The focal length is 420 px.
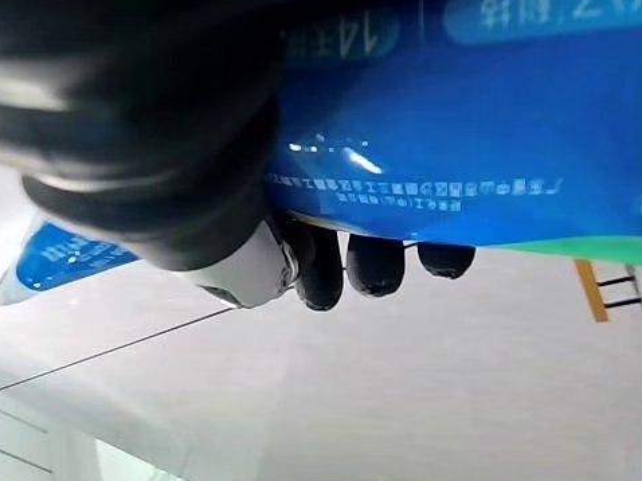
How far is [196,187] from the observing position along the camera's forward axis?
7.4cm

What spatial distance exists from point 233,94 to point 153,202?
2.2cm

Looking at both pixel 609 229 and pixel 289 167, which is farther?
pixel 289 167

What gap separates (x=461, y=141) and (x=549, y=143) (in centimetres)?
1.6

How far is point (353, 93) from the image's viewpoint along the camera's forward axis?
0.284 feet

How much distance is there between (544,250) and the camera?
8.7 centimetres

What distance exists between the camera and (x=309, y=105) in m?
0.092

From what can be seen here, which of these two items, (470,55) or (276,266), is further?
(276,266)

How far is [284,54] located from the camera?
80 millimetres

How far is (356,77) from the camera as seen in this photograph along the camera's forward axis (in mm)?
85

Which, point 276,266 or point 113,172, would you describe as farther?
point 276,266

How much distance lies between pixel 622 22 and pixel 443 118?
0.030 metres

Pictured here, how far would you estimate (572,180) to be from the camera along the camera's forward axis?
0.079 metres

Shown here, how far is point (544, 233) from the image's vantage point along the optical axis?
8.5 centimetres

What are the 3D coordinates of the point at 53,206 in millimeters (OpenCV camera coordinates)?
(-44, -6, 72)

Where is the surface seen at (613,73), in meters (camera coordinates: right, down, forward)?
(0.048, -0.027, 0.068)

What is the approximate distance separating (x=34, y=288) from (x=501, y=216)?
14.4 cm

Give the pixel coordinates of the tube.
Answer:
(575, 171)
